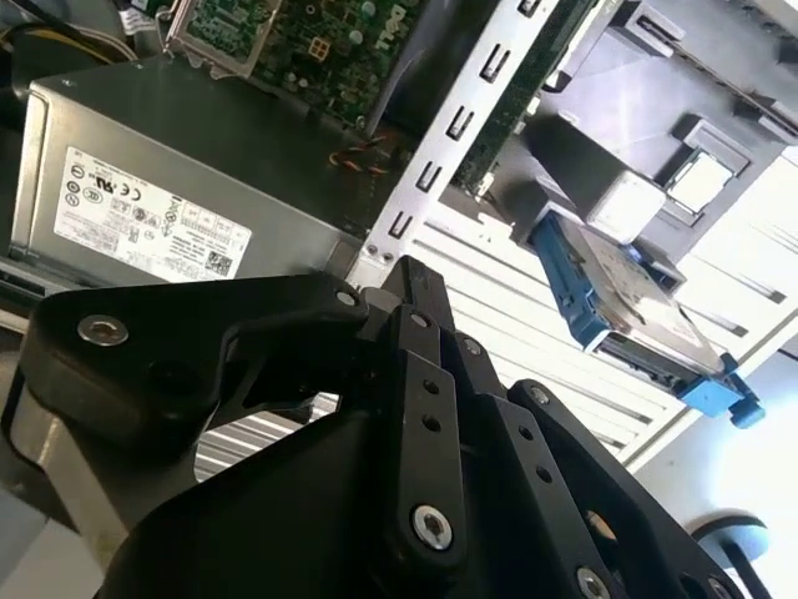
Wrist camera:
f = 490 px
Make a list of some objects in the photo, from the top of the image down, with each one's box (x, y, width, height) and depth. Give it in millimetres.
1. green circuit board: [251, 0, 173, 127], 304 mm
2. green circuit board: [186, 0, 87, 64], 297 mm
3. metal computer case: [11, 0, 548, 286], 222 mm
4. silver power supply unit: [11, 57, 378, 229], 199 mm
5. hard drive: [529, 212, 235, 216], 260 mm

